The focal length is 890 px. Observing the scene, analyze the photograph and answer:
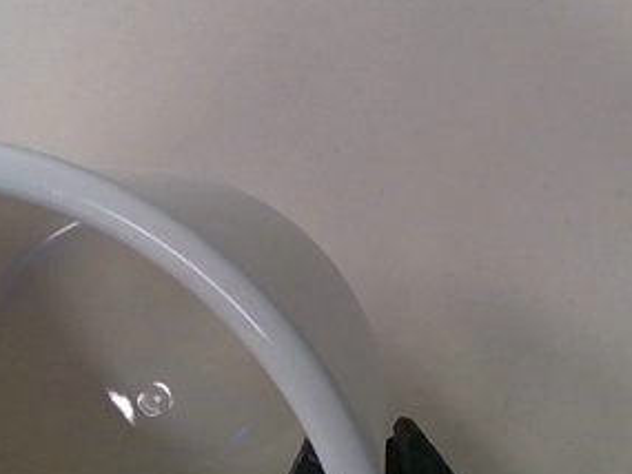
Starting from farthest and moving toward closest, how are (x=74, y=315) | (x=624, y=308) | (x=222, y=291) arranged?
(x=624, y=308)
(x=74, y=315)
(x=222, y=291)

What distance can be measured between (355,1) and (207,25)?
1.42 inches

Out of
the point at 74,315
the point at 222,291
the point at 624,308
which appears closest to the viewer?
the point at 222,291

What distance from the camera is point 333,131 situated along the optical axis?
209 mm

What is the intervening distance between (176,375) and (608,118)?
0.381 ft

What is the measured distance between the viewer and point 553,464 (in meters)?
0.200

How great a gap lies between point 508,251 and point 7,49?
128 millimetres

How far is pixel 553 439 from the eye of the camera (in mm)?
200

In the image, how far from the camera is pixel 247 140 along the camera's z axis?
20.8cm

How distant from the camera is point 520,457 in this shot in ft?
0.656

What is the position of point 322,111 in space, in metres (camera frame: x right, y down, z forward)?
(0.001, -0.029, 0.209)

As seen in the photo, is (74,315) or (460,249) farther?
(460,249)

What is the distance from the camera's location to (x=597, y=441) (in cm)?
20.0

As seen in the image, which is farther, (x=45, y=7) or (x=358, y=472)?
(x=45, y=7)

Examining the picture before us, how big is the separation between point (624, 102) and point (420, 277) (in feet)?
0.209

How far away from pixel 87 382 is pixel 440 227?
86 mm

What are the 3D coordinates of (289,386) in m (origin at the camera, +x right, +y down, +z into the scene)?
(-0.002, 0.013, 0.077)

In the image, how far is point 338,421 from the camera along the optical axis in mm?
77

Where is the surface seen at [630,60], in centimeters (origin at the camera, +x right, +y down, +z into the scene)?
(7.4, -4.2, 21.1)

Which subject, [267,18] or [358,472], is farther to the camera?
[267,18]

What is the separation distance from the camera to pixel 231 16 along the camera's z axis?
0.212 meters

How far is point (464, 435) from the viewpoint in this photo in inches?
7.88

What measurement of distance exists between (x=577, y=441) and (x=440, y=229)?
2.26 inches
